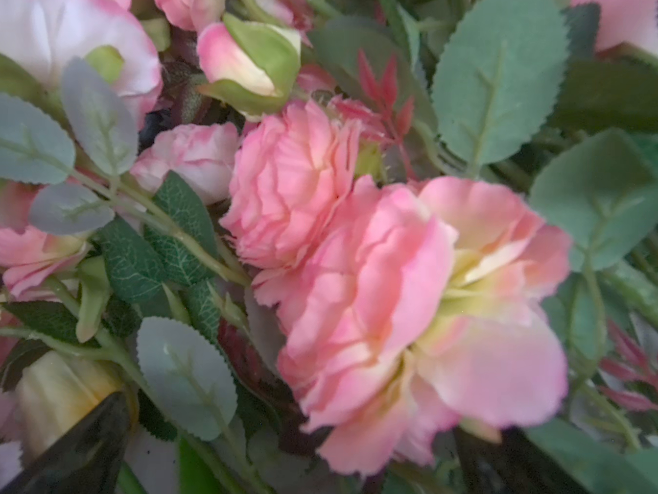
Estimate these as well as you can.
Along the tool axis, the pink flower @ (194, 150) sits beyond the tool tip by 2.2in.
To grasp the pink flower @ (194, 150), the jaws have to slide left.
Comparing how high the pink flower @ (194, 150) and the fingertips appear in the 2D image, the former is higher.
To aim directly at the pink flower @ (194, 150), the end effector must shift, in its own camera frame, up.
